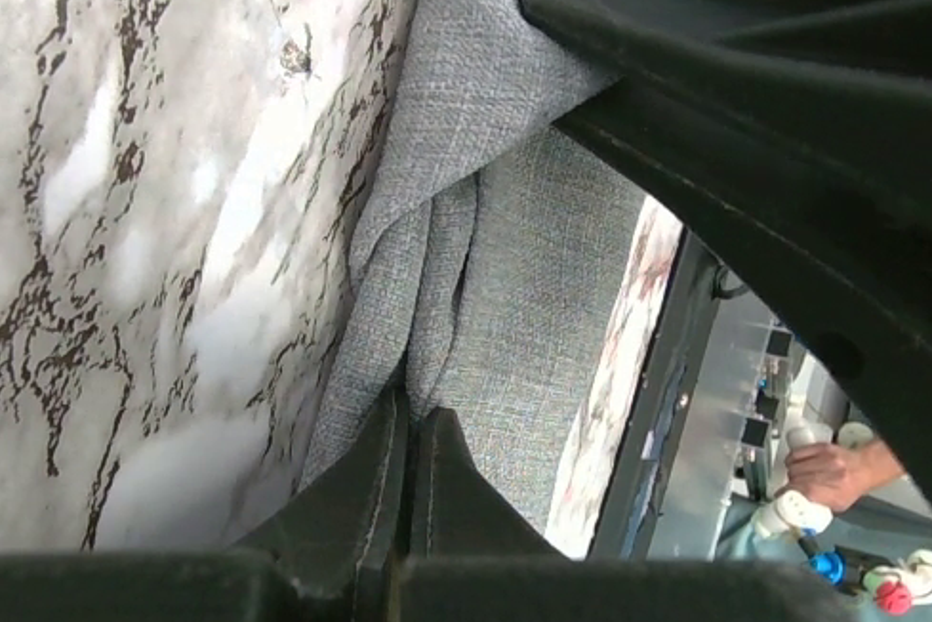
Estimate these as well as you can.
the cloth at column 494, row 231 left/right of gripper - right
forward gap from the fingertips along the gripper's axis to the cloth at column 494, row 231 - 1.3 in
